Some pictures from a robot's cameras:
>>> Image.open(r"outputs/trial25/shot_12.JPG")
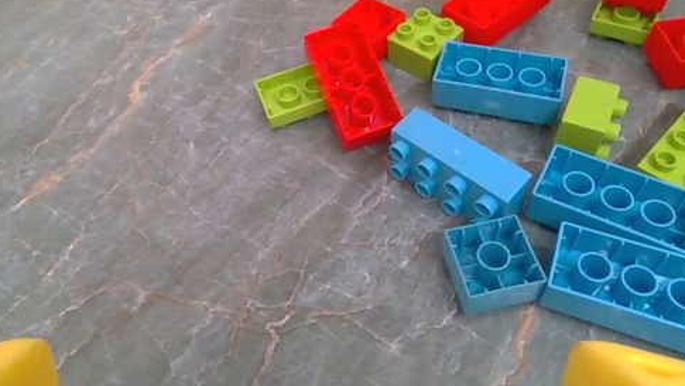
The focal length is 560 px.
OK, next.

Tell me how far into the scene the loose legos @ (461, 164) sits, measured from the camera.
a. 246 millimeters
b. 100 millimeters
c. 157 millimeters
a. 246 millimeters
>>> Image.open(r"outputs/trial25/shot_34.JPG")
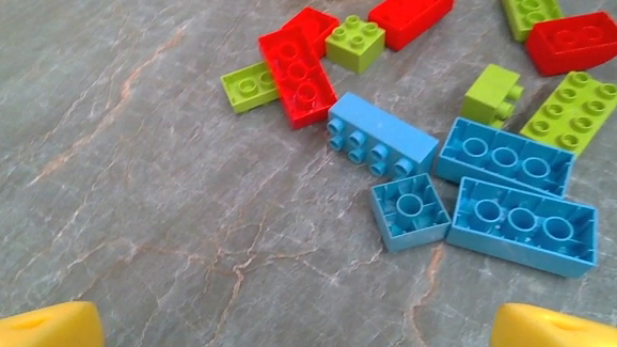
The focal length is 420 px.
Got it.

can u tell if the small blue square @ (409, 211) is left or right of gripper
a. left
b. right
b. right
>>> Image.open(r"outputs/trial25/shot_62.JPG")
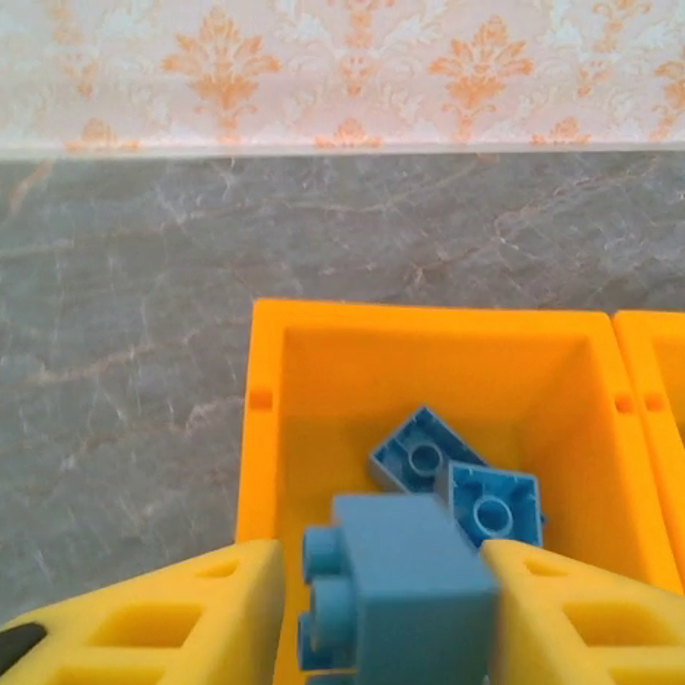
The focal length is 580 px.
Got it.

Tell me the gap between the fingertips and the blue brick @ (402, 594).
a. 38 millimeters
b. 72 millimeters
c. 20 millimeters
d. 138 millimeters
c. 20 millimeters
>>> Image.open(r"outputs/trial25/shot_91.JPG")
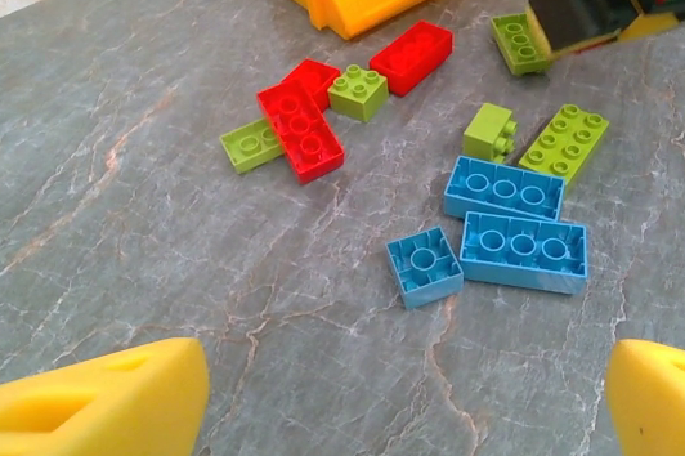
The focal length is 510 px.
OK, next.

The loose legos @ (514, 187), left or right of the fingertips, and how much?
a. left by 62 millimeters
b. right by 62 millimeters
b. right by 62 millimeters
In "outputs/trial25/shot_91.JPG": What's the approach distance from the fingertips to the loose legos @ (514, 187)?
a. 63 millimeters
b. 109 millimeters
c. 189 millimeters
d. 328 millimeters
c. 189 millimeters
